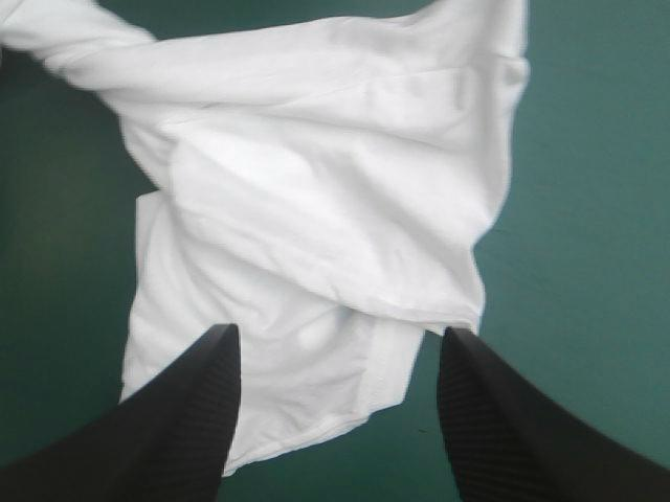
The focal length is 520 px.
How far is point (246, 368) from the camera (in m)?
0.300
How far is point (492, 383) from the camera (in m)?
0.092
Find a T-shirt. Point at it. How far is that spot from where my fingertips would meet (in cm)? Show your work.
Where the fingertips would meet: pixel (339, 362), depth ≈ 12.2 cm
T-shirt: pixel (314, 187), depth ≈ 29.6 cm
Forward = object depth - fingertip depth = 29.6 - 12.2 = 17.4 cm
Right of the fingertips ≈ -1.2 cm
Down from the fingertips ≈ -5.5 cm
Straight-line distance = sqrt(forward^2 + right^2 + down^2) = sqrt(17.4^2 + (-1.2)^2 + (-5.5)^2) = 18.3 cm
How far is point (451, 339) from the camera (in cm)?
11.1
